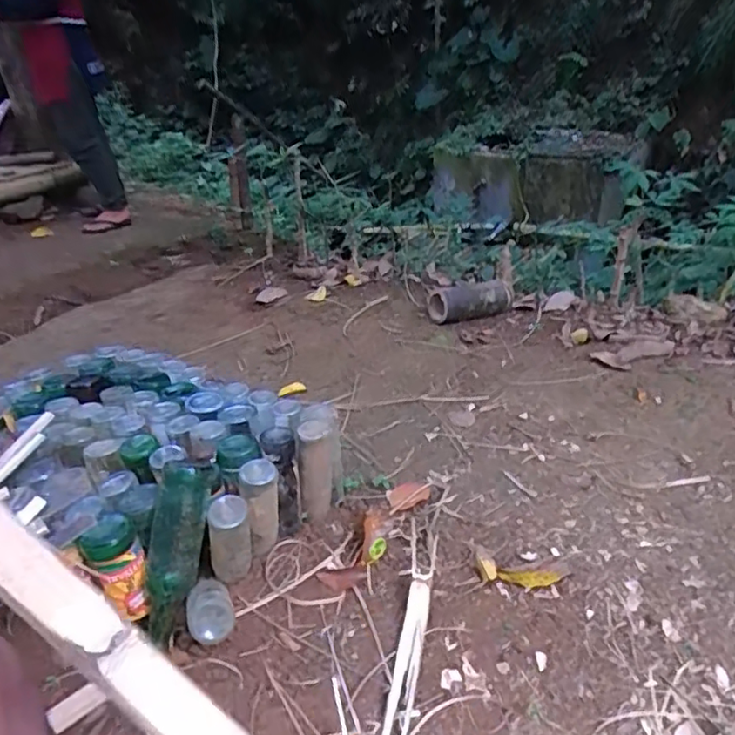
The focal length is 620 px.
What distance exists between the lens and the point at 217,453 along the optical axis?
39.00 inches

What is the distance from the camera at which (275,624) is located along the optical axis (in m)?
0.910

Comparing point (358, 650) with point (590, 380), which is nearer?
point (358, 650)

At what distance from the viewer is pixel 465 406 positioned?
146.6cm

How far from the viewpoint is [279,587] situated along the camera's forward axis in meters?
0.963

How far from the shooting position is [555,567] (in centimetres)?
100.5

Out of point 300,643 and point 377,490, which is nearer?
point 300,643

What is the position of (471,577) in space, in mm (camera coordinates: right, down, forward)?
(168, 340, 1000)

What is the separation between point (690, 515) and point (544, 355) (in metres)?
0.658

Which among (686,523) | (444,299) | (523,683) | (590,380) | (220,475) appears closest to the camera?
(523,683)

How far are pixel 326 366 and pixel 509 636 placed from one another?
2.900 ft

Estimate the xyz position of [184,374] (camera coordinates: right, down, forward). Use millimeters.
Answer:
(-364, 13, 1230)

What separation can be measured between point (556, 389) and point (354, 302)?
76.7cm

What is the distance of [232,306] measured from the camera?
205.4 centimetres

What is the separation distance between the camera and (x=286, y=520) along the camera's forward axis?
1.061 m

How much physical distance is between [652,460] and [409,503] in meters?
0.509

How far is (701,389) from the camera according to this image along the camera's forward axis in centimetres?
148.4

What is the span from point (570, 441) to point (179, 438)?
80.0 centimetres

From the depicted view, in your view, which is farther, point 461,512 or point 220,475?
point 461,512

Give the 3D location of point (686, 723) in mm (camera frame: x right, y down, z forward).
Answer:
(407, 454, 790)

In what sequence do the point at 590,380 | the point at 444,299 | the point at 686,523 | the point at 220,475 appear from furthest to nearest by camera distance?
the point at 444,299 → the point at 590,380 → the point at 686,523 → the point at 220,475

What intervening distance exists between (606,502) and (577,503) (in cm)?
5.1

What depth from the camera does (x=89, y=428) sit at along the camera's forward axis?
3.563 ft
